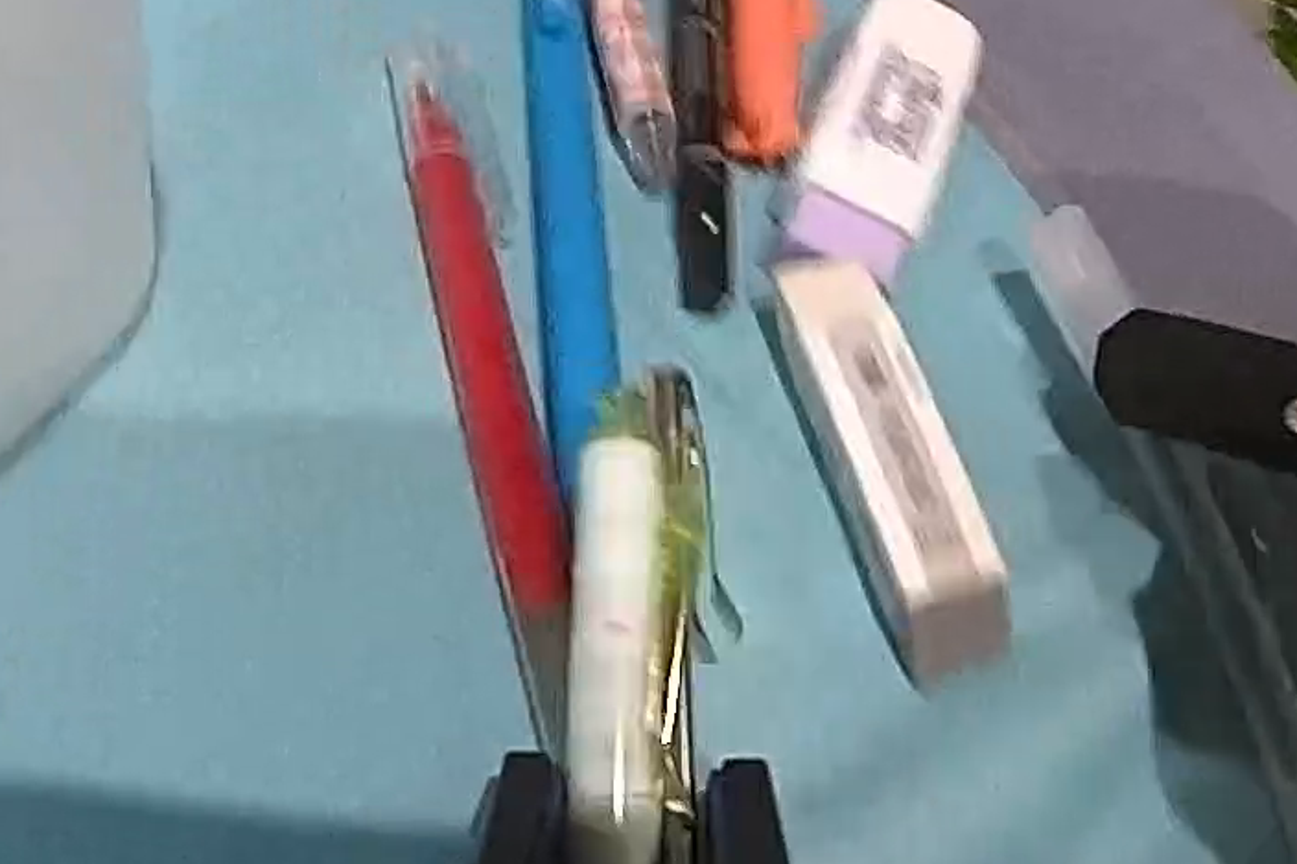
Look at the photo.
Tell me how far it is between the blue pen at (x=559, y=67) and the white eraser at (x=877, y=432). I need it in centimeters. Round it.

Just about 8 cm.

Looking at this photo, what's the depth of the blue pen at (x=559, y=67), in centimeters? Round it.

It's about 18 cm away.

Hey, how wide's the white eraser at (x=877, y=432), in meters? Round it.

It measures about 0.02 m.

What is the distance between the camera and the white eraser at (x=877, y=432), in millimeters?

156 mm or so.

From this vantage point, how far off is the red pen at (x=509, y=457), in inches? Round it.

Somewhere near 6 in.

